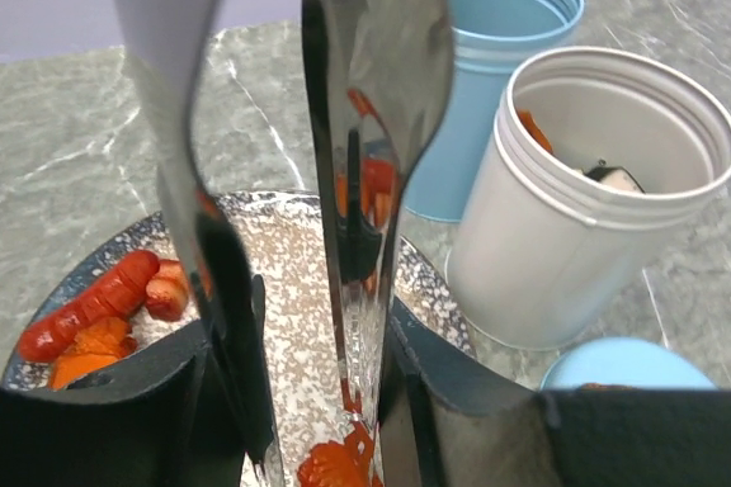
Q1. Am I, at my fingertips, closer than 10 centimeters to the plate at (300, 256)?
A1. no

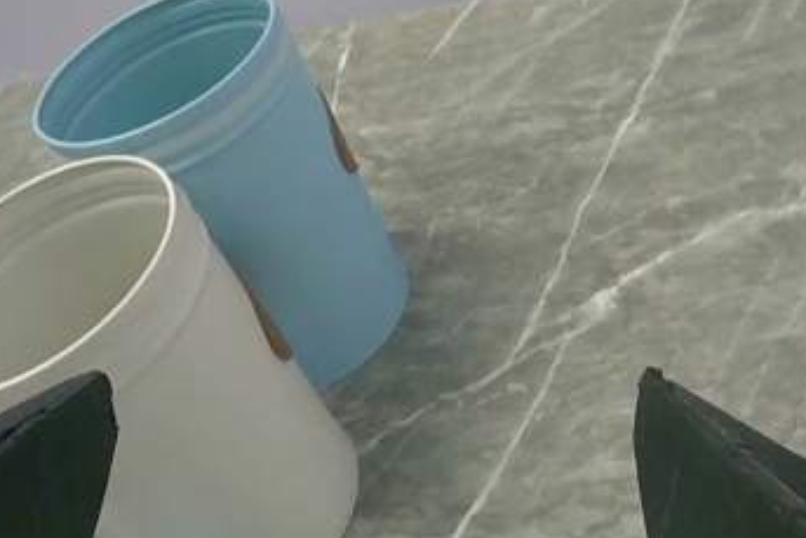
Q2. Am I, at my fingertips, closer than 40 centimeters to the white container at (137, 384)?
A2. yes

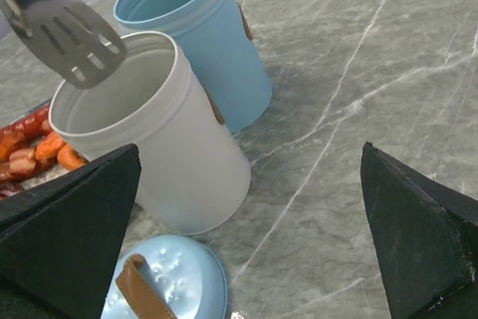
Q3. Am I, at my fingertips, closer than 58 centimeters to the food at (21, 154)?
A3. yes

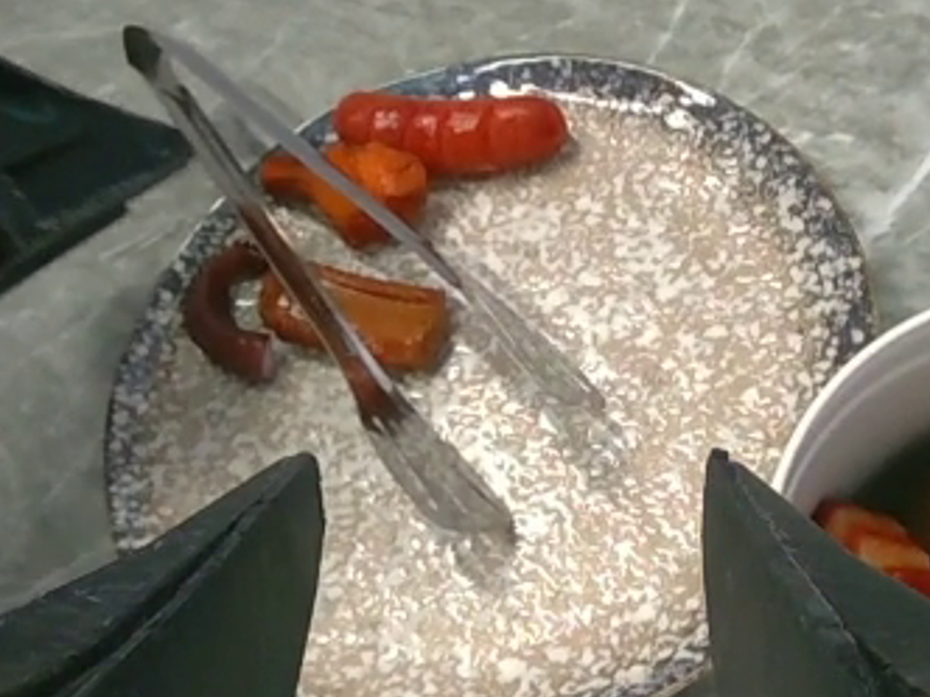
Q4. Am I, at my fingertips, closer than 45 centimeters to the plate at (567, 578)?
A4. yes

